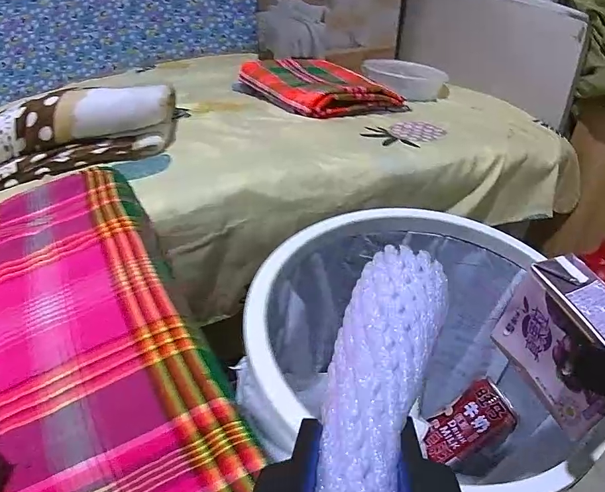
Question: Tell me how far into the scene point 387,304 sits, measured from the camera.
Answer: approx. 13.0 cm

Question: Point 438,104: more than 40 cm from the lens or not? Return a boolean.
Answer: true

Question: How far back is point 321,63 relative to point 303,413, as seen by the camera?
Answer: approx. 84.9 cm

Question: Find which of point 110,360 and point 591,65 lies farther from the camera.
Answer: point 591,65

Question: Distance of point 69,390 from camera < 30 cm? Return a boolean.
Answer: true

